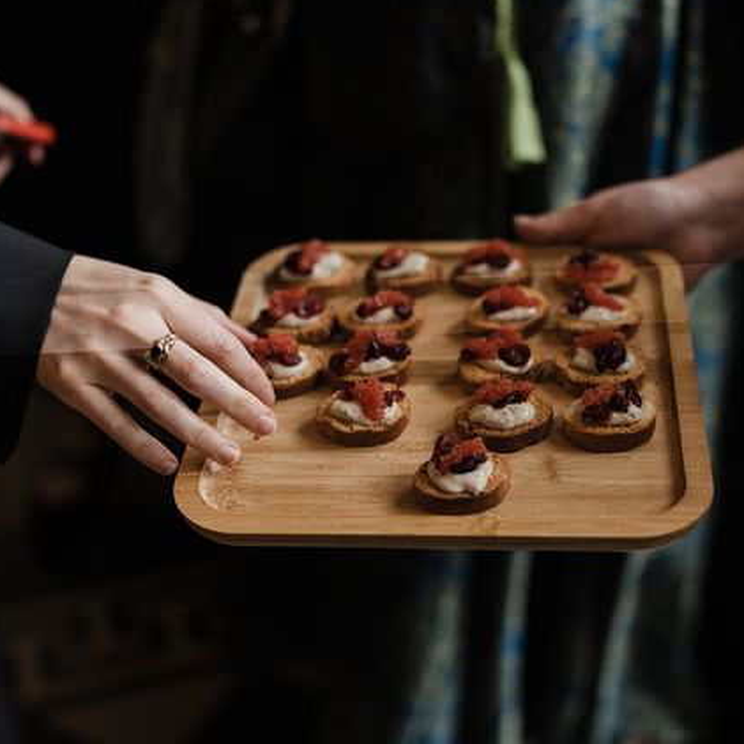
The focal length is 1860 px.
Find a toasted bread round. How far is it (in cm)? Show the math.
Position in the image: (462, 499)
Edge pixels: (416, 497), (508, 486)
Apparent size = sqrt((508 - 416)**2 + (497 - 486)**2) = 93 px
Real size ~ 5.1 cm
Distance from the camera = focal length * real size / apparent size = 1860 * 5.1 / 93 = 102.0 cm
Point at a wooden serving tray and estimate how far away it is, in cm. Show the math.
Position in the image: (541, 474)
Edge pixels: (175, 479), (700, 416)
Apparent size = sqrt((700 - 175)**2 + (479 - 416)**2) = 529 px
Real size ~ 29.8 cm
Distance from the camera = focal length * real size / apparent size = 1860 * 29.8 / 529 = 104.8 cm
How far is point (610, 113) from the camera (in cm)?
134.6
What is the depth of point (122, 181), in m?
1.724
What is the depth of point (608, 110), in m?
1.340
